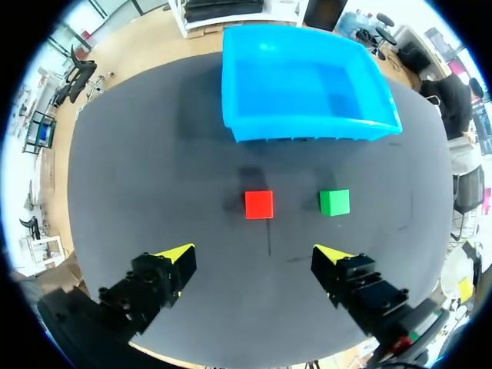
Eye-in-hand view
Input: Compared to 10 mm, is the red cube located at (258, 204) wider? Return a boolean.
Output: true
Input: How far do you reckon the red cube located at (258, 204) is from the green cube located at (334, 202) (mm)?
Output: 90 mm
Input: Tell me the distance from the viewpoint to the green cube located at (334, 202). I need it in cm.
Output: 17.2 cm
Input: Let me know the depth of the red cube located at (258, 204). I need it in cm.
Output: 17.1 cm
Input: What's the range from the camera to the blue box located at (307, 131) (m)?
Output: 0.170 m
